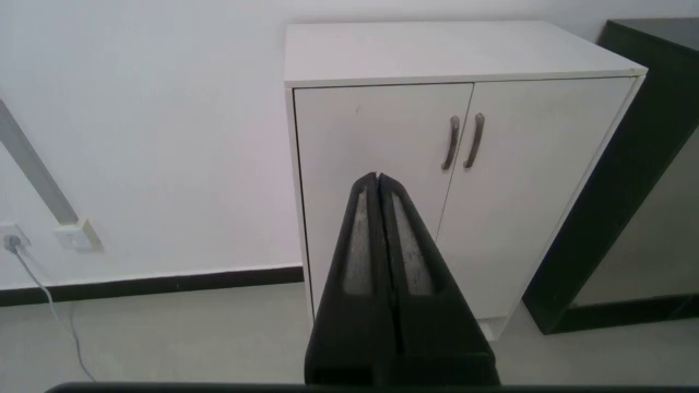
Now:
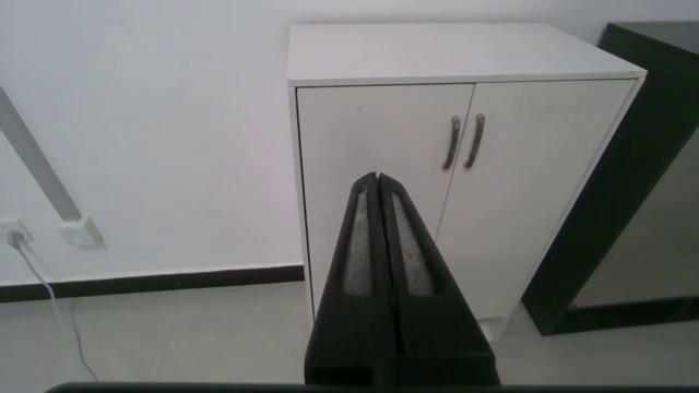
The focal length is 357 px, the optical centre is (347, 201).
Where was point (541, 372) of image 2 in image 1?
[542, 372]
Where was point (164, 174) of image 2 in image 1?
[161, 176]
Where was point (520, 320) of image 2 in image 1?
[521, 319]
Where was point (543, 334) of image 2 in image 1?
[544, 333]
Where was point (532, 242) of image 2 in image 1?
[532, 242]
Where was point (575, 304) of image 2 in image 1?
[575, 302]
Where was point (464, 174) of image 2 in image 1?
[464, 174]
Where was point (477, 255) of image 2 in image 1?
[477, 256]
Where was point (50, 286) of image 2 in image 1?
[48, 290]
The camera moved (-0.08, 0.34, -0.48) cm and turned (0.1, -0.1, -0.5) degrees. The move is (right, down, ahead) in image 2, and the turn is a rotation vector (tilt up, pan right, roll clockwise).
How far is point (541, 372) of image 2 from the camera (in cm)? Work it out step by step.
Match in image 1: (542, 372)
Lens distortion: small
With the camera's turn undone = (542, 372) rotated by (-0.1, 0.1, 0.5) degrees = (541, 375)
Parallax in y = 375 - 372 = 3 px, too small to triangulate
Estimated depth: about 93.7 cm
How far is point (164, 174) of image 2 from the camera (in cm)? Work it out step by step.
Match in image 1: (161, 176)
Lens distortion: small
With the camera's turn undone = (161, 176) rotated by (-0.1, 0.1, 0.5) degrees = (162, 175)
Parallax in x = 162 - 164 = -2 px, too small to triangulate
Estimated depth: about 81.3 cm
